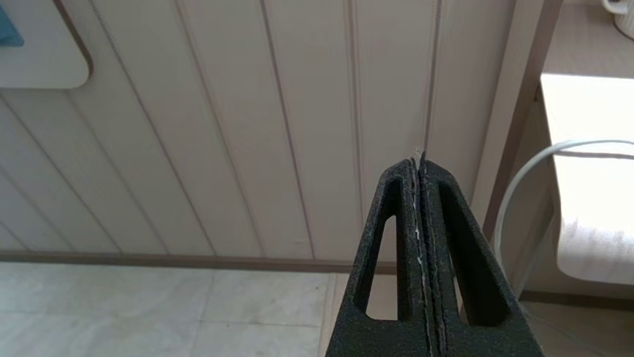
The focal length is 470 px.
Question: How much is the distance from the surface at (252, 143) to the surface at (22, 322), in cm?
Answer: 73.1 cm

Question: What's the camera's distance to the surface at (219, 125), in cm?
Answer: 77.9 cm

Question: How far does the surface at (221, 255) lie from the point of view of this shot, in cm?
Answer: 107.0 cm

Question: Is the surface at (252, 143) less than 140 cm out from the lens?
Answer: Yes

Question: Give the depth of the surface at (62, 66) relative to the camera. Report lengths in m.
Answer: 0.714 m

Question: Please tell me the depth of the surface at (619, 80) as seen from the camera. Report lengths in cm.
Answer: 42.6 cm

